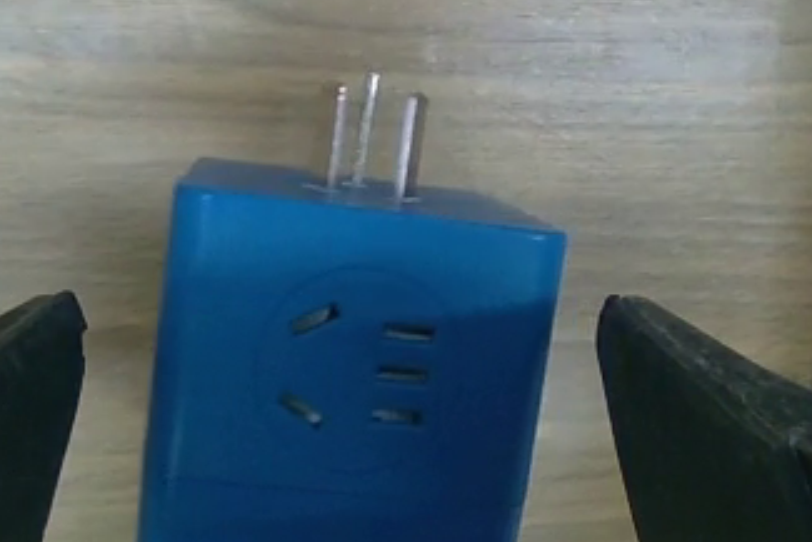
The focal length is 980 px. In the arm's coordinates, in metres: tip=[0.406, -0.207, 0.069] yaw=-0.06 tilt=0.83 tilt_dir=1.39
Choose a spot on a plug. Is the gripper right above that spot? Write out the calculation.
Plug: pixel (353, 338)
Going straight down, the gripper lands at: (341, 315)
Offset right in the picture ≈ 0.001 m
Offset up in the picture ≈ -0.002 m
Picture right, in the arm's axes = (cos(yaw), sin(yaw)) = (cos(-0.06), sin(-0.06)) = (0.998, -0.060)
Picture up, in the arm's axes = (-sin(yaw), cos(yaw)) = (0.060, 0.998)
Move = offset right × picture right + offset up × picture up = 0.001 × (0.998, -0.060) + (-0.002) × (0.060, 0.998) = (0.001, -0.002) m
New position = tip + move = (0.406, -0.207) + (0.001, -0.002) = (0.407, -0.209) m
Length of the move = √(0.001² + (-0.002)²) = 0.002 m
Lined up (within 0.02 m)? 0.002 < 0.02, so yes
